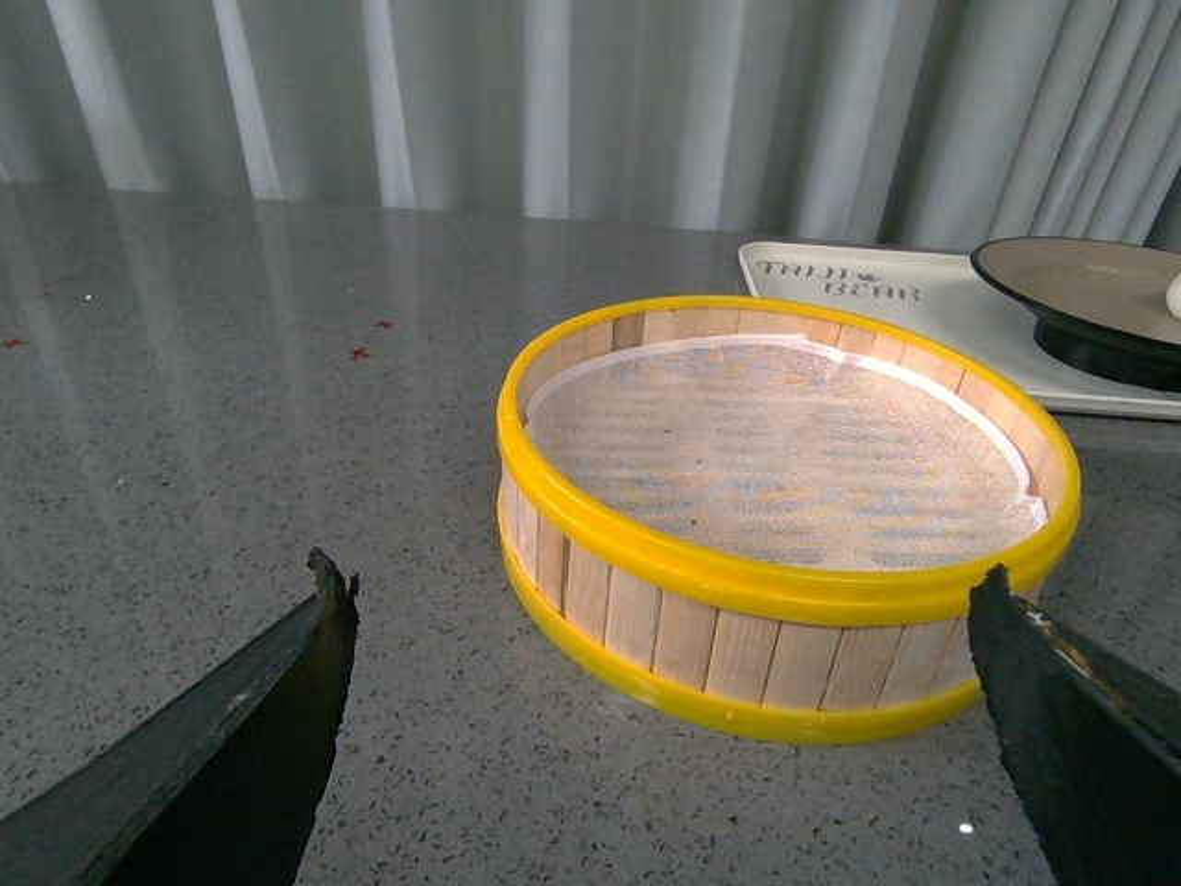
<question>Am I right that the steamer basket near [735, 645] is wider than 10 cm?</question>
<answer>yes</answer>
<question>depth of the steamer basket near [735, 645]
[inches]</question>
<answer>approximately 8.5 in</answer>
